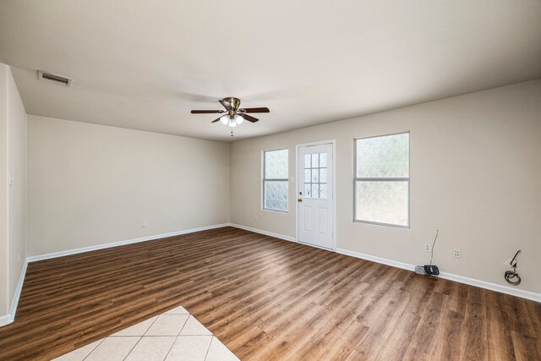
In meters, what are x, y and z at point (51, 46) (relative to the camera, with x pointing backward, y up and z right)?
(-1.92, 1.14, -1.86)

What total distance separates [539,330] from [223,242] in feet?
15.1

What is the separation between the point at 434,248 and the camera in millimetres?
3273

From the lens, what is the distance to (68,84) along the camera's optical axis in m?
2.66

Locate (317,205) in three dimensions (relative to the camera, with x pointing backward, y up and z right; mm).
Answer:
(-4695, -509, 975)

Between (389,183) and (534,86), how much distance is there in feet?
6.37

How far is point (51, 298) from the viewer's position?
2.64 metres

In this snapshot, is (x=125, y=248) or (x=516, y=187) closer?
(x=516, y=187)

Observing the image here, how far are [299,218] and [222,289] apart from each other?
101 inches

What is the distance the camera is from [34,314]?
7.63ft

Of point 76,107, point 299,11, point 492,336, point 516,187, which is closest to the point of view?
point 299,11

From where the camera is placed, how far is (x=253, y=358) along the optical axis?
1.75 m

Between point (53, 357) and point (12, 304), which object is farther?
point (12, 304)

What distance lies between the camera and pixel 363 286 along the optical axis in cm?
296

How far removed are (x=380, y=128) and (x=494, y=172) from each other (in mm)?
1571

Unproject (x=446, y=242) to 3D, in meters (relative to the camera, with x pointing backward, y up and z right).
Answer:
(-3.18, -0.87, 2.48)

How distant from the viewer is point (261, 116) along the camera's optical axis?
401 centimetres

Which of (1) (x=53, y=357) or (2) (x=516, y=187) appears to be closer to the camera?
(1) (x=53, y=357)

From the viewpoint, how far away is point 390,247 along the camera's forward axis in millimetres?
3672

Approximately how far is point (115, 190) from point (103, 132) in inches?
47.9

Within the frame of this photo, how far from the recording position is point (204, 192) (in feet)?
20.6

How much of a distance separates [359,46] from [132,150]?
493 centimetres

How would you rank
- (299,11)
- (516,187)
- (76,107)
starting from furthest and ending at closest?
1. (76,107)
2. (516,187)
3. (299,11)
